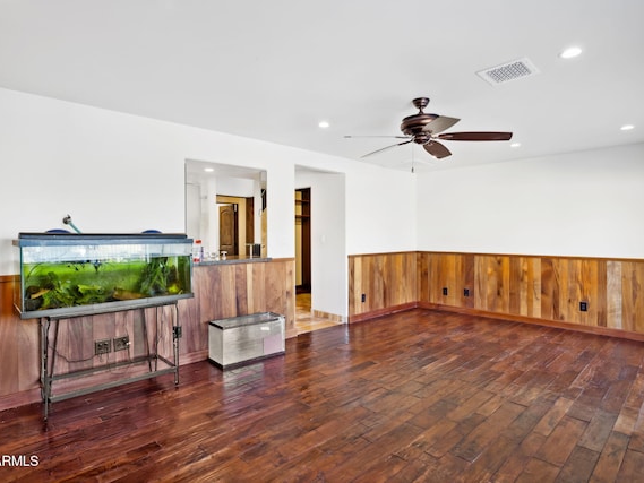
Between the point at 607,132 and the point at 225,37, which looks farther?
the point at 607,132

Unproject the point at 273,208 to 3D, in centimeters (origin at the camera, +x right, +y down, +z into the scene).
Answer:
(-57, -38, 440)

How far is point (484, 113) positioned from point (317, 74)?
5.61ft

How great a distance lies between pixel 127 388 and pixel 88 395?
0.89 feet

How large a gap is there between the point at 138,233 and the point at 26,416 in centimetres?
149

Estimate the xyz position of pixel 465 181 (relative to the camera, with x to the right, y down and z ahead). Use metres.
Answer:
(2.28, -0.95, 5.99)

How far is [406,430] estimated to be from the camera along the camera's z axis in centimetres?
243

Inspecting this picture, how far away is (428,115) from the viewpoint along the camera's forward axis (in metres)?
3.05

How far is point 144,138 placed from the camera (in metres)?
3.40

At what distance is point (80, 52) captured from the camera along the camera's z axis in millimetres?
2254

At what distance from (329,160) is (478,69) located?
271 centimetres

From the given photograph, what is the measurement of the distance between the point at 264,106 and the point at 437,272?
167 inches

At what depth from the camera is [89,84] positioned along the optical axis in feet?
8.86

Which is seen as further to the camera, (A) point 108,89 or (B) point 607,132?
(B) point 607,132

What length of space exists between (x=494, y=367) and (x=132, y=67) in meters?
3.86

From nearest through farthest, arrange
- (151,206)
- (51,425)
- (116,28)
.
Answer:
(116,28) → (51,425) → (151,206)

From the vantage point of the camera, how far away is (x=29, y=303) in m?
2.47

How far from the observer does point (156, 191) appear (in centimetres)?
345

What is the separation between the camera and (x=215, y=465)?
2049mm

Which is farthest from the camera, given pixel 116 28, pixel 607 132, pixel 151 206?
pixel 607 132

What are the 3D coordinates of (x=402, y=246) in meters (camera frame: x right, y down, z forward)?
(1.33, 0.07, 6.25)

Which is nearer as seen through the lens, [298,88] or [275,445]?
[275,445]

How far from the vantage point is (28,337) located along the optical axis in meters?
2.81
